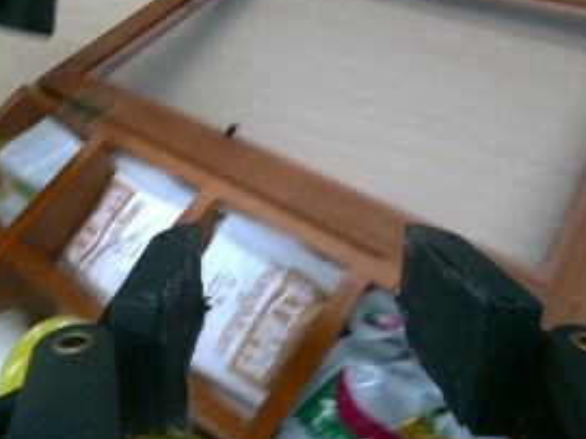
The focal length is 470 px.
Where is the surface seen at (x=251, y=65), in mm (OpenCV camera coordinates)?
(-24, -90, 275)

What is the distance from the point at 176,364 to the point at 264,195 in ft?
0.33

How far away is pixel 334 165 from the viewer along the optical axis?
0.761 ft

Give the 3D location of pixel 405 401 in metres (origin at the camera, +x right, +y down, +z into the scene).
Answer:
(0.031, 0.050, 0.131)

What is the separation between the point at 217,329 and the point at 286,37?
0.19 meters

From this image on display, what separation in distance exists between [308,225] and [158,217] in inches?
2.63

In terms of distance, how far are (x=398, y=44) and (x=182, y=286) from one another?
230 mm

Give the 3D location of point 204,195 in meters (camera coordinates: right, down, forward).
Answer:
(-0.033, -0.009, 0.172)

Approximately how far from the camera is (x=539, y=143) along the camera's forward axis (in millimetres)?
221

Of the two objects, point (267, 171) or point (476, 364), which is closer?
point (476, 364)

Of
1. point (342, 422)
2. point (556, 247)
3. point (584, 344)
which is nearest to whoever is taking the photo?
point (584, 344)

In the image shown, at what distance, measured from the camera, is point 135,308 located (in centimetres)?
6.7

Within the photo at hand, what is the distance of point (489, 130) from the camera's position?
22.8 cm

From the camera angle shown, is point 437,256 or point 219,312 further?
point 219,312

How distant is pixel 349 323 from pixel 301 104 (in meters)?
0.14

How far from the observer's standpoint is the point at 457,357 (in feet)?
0.26

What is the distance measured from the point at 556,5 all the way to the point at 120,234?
0.23 metres

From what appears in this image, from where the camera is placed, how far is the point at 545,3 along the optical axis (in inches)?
9.52

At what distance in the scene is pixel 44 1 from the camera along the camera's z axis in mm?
166

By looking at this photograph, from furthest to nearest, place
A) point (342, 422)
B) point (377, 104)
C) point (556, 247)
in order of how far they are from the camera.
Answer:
point (377, 104) → point (556, 247) → point (342, 422)

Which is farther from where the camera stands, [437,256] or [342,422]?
[342,422]

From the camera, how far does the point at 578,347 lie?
68 millimetres

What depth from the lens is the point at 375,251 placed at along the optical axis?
15.1 centimetres
